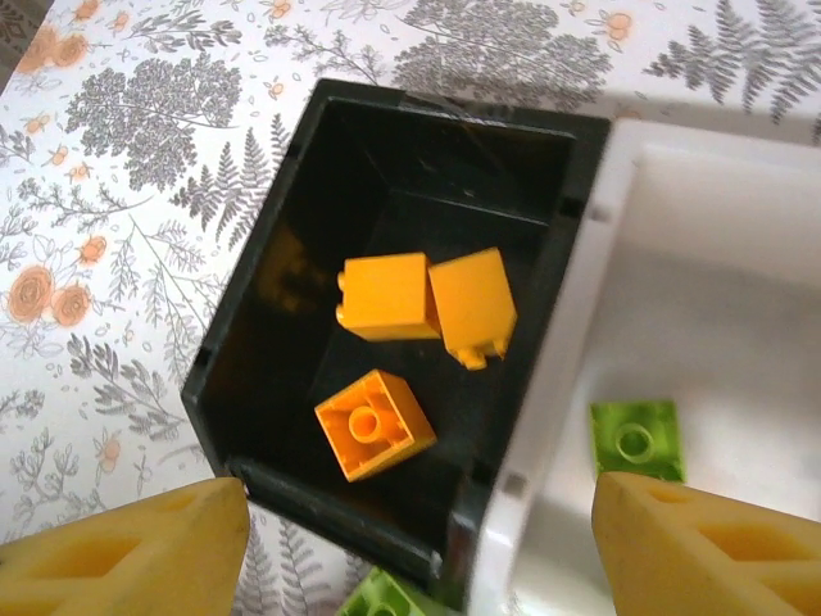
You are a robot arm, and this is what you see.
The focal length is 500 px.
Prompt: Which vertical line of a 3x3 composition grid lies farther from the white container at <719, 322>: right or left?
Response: left

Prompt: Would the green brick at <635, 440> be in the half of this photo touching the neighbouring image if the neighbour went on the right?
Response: yes

